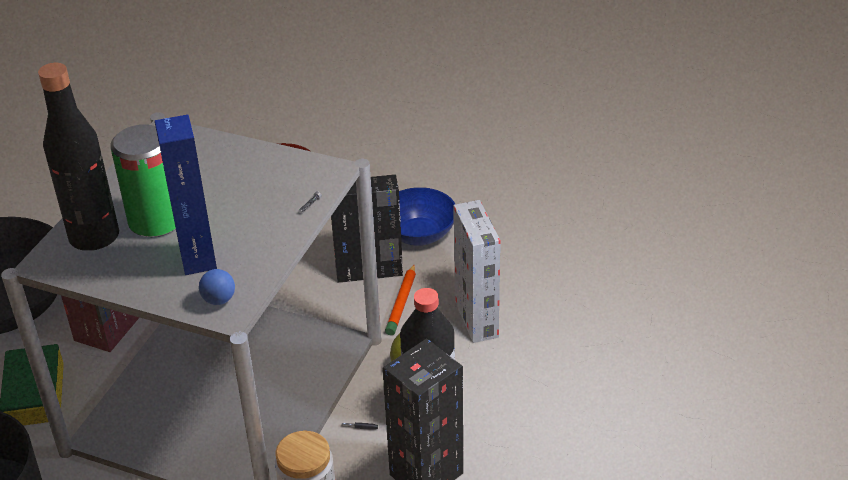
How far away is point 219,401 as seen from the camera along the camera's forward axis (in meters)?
1.743

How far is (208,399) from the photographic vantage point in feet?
5.730

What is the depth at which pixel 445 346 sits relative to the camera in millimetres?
1620

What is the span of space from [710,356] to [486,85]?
2.407 feet

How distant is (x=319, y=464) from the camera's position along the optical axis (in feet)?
4.894

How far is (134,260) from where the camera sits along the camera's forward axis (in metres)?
1.503

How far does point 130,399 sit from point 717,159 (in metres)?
1.020

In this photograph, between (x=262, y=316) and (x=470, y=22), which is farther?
(x=470, y=22)

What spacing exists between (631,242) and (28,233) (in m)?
0.925

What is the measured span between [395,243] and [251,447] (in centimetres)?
48.0

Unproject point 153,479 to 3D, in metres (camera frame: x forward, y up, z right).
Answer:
(1.658, -0.306, -0.345)

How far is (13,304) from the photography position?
1511 millimetres

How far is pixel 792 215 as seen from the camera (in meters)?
2.024

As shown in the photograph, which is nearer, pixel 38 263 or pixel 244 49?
pixel 38 263

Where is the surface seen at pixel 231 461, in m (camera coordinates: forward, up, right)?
(1.665, -0.284, -0.247)

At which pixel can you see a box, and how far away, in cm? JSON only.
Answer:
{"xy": [382, 231], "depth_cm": 187.9}

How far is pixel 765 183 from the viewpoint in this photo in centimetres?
208.5

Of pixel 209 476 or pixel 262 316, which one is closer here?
pixel 209 476
